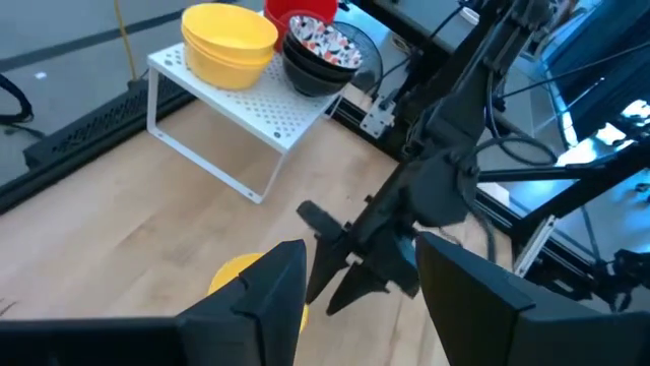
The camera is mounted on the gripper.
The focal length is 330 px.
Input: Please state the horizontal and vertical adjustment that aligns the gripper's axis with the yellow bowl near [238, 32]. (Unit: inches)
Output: left by 5.2 inches; up by 4.0 inches
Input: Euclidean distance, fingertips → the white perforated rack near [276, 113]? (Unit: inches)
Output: 14.8 inches
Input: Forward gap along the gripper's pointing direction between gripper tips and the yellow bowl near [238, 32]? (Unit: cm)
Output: 39.0 centimeters
